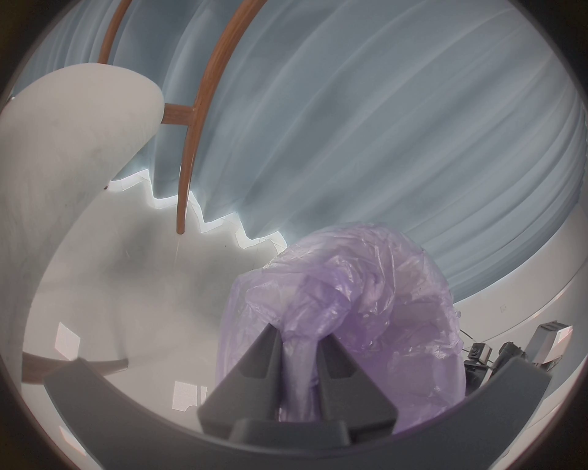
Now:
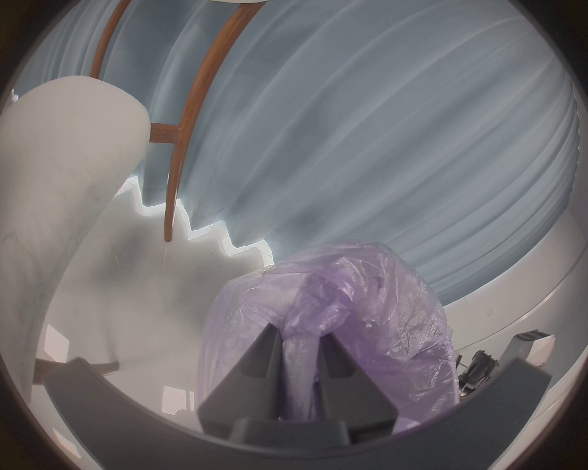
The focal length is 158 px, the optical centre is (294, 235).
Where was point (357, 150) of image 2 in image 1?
[375, 135]
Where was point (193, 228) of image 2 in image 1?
[206, 220]
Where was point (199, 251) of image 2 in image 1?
[212, 244]
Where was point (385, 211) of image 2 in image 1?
[403, 200]
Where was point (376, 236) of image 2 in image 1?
[394, 226]
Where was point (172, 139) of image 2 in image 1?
[186, 120]
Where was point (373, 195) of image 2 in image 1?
[392, 183]
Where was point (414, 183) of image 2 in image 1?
[433, 170]
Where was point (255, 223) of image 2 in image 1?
[271, 213]
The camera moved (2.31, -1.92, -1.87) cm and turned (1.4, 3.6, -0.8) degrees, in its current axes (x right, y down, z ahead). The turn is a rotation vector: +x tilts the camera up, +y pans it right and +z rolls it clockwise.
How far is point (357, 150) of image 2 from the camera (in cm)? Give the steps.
In image 1: (375, 135)
Lens distortion: too large to triangulate
Depth: about 40.4 cm
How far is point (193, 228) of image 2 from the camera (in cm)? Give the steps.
In image 1: (206, 220)
Lens distortion: too large to triangulate
Depth: about 50.3 cm
